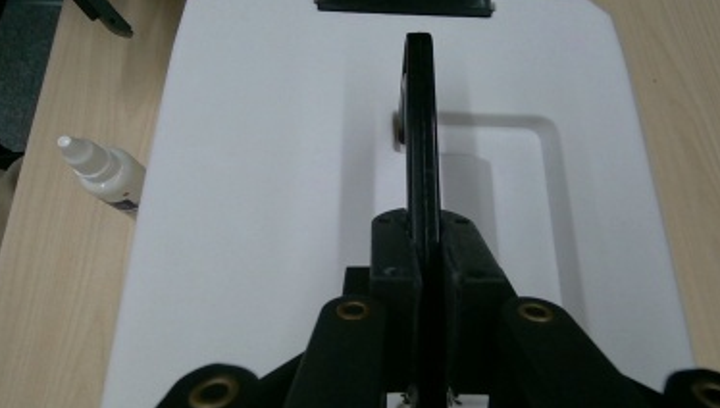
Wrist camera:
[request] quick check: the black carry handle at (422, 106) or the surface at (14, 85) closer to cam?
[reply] black carry handle at (422, 106)
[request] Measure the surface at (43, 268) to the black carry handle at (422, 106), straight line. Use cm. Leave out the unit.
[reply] 28.4
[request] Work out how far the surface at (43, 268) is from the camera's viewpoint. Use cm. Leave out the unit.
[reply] 27.6
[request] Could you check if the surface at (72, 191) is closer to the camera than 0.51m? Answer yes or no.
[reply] yes
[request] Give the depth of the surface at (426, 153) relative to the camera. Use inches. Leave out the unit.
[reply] 4.2
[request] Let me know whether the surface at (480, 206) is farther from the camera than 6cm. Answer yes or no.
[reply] yes
